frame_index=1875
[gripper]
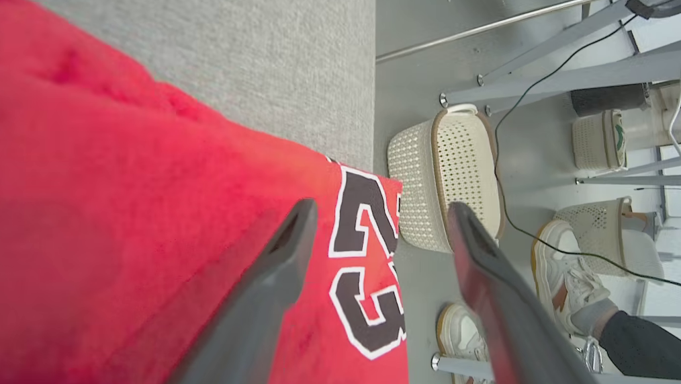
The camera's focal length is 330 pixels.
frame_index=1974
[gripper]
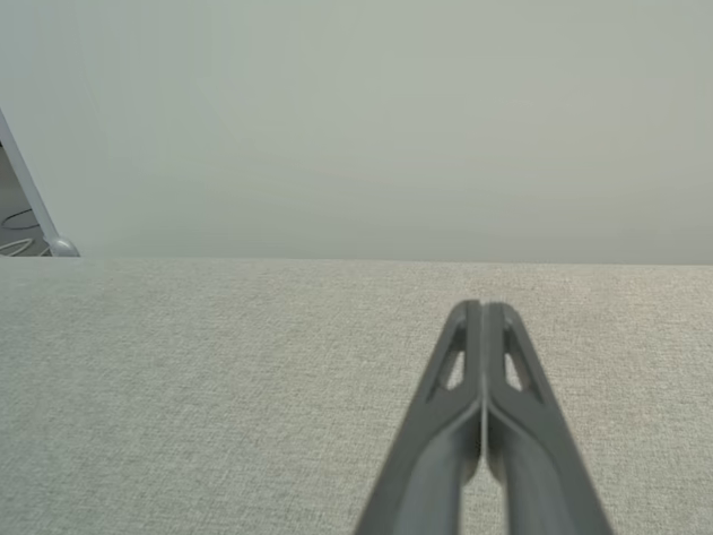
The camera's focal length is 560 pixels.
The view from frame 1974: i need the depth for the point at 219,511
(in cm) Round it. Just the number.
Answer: 26
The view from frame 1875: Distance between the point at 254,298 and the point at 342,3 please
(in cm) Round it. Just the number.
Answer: 19
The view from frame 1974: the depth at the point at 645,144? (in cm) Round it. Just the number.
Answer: 53
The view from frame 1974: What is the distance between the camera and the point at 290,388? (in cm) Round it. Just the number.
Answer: 33
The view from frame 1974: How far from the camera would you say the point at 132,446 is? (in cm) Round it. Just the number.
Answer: 31
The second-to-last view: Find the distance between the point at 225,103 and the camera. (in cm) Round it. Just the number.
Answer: 14
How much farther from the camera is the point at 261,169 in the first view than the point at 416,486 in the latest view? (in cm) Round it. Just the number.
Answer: 6
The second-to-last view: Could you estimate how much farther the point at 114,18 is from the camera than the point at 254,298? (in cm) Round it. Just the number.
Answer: 4
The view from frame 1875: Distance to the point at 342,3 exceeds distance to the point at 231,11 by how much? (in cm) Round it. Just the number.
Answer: 6
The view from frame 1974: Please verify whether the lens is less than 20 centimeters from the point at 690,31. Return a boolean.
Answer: False
